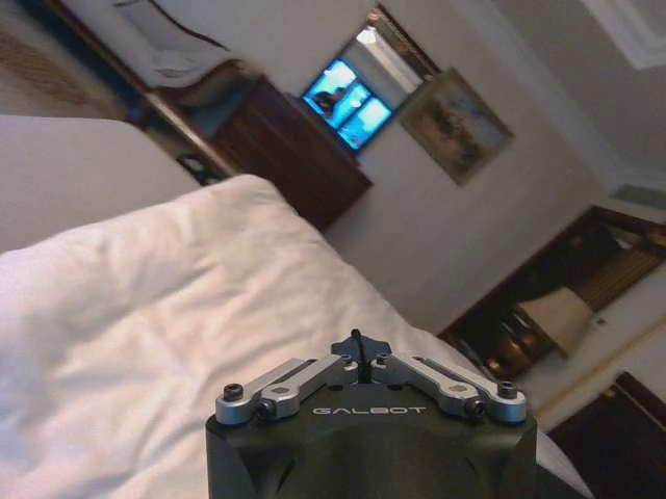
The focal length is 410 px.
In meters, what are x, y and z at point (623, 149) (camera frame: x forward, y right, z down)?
(3.219, 2.279, -0.853)

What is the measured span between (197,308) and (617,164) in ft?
12.55

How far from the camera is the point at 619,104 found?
2.81m

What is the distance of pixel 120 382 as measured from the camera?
506 millimetres

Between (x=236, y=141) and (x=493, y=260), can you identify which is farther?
(x=493, y=260)

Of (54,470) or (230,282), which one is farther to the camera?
(230,282)

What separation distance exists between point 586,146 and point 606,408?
7.391ft

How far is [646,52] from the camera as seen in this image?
7.565ft

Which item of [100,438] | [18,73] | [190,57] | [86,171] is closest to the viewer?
[100,438]

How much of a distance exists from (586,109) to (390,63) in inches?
61.88

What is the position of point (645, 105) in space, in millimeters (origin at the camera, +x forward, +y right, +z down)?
(2613, 1989, -973)

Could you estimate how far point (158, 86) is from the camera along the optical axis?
2692 mm

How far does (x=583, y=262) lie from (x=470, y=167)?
1180mm

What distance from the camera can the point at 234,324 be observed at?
2.565ft

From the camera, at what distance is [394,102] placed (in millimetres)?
3351

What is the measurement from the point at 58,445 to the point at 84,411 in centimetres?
4.6

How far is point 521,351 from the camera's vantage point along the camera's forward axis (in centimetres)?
260.5

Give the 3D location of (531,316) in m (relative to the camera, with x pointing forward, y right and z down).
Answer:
(2.553, 1.222, 0.372)

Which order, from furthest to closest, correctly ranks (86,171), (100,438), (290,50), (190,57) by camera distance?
(290,50) > (190,57) > (86,171) > (100,438)

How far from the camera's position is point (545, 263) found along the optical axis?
358.8 centimetres

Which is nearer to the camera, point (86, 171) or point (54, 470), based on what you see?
point (54, 470)

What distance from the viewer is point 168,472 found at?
46.6 cm

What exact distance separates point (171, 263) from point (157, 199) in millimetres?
657
